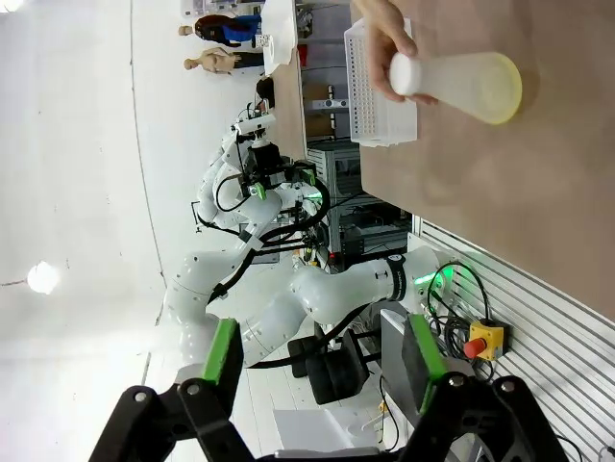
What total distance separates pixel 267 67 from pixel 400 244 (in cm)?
153.2

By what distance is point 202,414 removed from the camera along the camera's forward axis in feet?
0.283

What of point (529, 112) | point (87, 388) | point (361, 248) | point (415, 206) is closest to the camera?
point (529, 112)

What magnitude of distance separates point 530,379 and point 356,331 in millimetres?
2731

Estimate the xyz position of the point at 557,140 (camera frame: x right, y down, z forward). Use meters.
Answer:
(0.318, -0.122, 0.358)

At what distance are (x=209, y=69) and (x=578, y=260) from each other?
362.6 centimetres

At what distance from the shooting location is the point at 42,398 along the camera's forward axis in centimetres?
222.3

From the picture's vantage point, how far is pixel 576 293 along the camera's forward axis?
1.176 feet

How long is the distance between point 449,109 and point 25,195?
171.55 inches

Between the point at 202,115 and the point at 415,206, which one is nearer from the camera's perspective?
the point at 415,206

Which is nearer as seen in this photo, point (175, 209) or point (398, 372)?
point (398, 372)

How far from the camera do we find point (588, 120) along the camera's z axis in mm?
303

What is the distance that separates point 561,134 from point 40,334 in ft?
14.676

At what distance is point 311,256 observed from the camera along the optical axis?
2293 mm

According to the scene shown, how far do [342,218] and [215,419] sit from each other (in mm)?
2318

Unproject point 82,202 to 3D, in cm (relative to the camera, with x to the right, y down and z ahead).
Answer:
(-255.3, -36.2, 332.4)

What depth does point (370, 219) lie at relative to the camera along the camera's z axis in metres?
2.436

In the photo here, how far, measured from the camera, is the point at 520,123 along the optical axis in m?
0.418

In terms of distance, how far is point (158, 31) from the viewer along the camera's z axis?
304.2cm

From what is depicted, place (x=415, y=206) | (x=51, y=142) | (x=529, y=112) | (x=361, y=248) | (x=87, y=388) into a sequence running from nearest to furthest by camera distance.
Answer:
(x=529, y=112), (x=415, y=206), (x=361, y=248), (x=87, y=388), (x=51, y=142)

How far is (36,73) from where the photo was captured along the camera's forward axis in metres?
2.732

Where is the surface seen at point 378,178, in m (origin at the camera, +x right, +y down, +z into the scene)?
(0.185, -0.153, 0.927)
